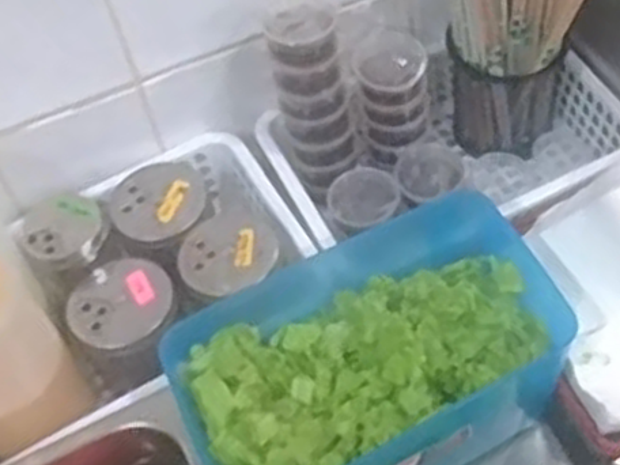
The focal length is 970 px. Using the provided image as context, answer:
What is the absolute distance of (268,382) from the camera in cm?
58.2

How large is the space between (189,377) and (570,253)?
24.1cm

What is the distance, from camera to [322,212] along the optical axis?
2.215 feet

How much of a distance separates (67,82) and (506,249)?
0.294 m

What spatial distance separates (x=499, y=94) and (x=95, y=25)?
28.0 cm

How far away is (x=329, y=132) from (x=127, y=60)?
145 mm

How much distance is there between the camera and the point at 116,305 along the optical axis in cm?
62.2

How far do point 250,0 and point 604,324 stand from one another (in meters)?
0.309

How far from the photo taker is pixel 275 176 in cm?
69.2

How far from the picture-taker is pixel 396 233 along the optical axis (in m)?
0.624

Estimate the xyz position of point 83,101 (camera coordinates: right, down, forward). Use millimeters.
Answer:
(-142, -86, 649)

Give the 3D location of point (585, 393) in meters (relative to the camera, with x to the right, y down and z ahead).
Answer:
(0.166, 0.097, 0.575)

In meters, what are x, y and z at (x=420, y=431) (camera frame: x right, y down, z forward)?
(0.063, 0.110, 0.548)

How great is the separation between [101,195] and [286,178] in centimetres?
12.5

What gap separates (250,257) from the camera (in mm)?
624

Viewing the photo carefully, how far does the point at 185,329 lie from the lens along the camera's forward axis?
0.579 m

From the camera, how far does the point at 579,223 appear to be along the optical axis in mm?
591

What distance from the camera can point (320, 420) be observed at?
22.33 inches
